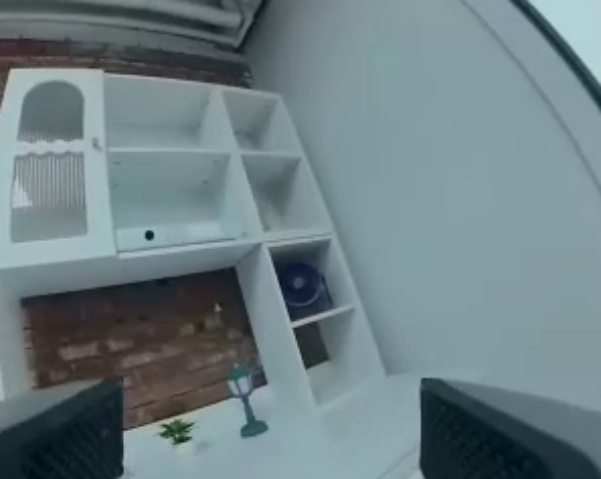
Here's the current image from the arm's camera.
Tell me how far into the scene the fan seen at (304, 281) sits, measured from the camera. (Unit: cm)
97.3
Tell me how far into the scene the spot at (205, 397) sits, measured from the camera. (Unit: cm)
91.2
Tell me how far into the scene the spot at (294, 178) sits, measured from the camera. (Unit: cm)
117.3
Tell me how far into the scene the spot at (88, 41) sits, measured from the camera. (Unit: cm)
119.0
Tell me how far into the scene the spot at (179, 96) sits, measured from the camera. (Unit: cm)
101.6
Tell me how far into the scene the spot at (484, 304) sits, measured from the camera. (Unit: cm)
79.6
